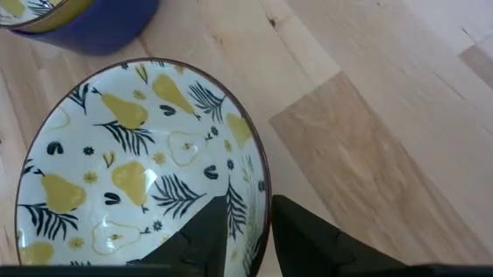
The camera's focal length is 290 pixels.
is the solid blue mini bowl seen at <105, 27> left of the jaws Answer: Yes.
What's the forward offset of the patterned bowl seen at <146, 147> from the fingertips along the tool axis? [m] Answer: Estimated 0.040 metres.
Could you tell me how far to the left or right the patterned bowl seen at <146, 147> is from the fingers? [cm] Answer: That's 5.0 centimetres to the left.
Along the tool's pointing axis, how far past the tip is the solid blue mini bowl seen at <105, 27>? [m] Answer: Roughly 0.094 metres ahead of the tips.
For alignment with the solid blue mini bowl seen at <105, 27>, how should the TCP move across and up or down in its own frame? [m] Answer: Move 0.084 metres to the left and 0.073 metres up.
